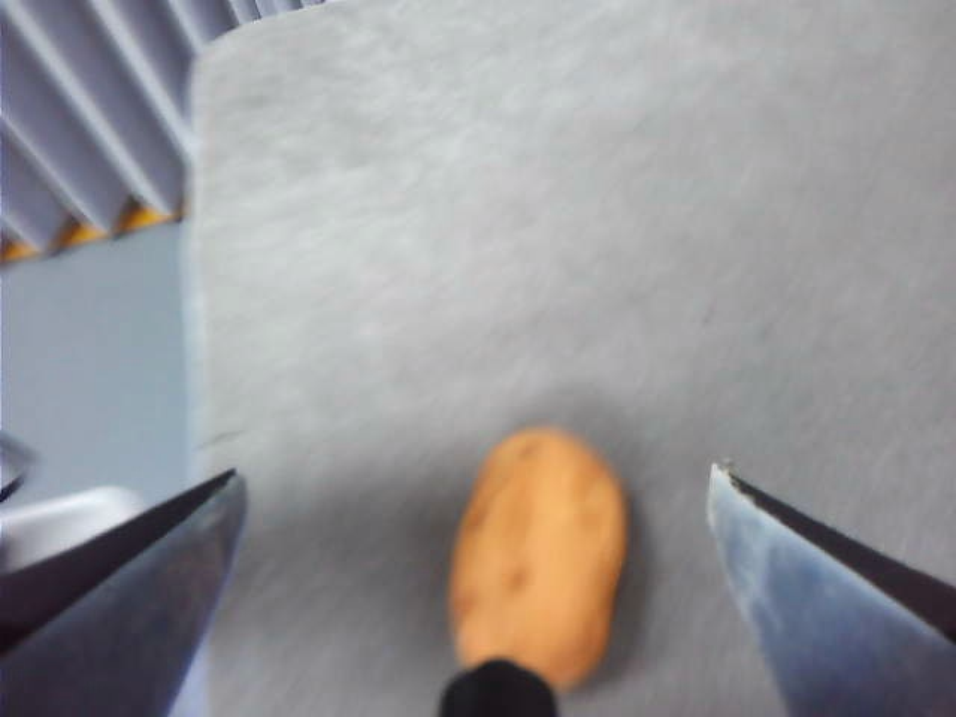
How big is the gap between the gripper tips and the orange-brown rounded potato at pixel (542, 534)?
11.4 cm.
